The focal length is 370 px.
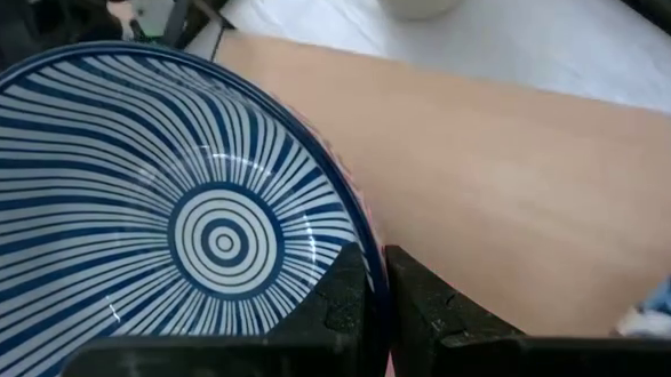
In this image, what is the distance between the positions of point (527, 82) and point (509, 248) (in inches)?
8.05

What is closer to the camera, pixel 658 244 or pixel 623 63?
pixel 658 244

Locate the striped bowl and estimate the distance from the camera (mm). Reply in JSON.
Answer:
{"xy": [175, 229], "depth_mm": 151}

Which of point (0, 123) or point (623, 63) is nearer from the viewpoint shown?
point (0, 123)

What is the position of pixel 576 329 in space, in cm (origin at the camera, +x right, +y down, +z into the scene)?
(9.2, 5.4, 13.9)

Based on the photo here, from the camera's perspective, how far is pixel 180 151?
0.14 meters

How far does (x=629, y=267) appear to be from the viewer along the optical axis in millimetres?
135

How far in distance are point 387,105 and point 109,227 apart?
0.445 feet

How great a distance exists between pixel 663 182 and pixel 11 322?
24.8cm

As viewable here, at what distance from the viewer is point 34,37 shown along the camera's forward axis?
20.9cm

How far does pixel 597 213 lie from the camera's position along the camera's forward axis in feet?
0.47

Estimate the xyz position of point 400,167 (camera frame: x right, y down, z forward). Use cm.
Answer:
(3.1, -1.0, 17.6)

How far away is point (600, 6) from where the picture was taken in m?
0.29

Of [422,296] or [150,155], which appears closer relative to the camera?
[422,296]

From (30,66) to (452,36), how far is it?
0.31 metres

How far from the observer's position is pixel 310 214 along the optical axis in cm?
13.2

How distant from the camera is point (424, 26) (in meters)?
0.35

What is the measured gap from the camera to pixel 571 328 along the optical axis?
139 mm
